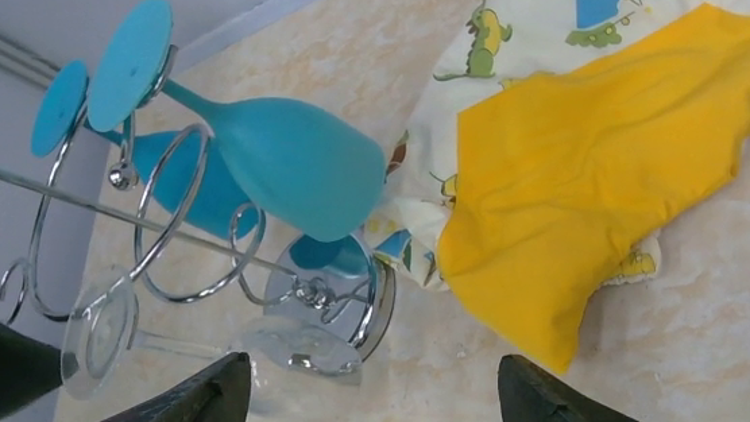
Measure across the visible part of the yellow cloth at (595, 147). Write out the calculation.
Physical span: about 24.6 cm
Endpoints: (461, 301), (717, 8)
Apparent span = sqrt((717 - 461)^2 + (301 - 8)^2) = 389 px
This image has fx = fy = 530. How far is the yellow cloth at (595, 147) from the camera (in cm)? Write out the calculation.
Depth = focal length * physical span / apparent span = 530 * 24.6 / 389 = 33.5 cm
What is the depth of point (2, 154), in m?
0.790
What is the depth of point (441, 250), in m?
0.374
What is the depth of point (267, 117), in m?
0.310
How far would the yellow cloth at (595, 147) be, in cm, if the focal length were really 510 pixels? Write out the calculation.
Depth = focal length * physical span / apparent span = 510 * 24.6 / 389 = 32.3 cm
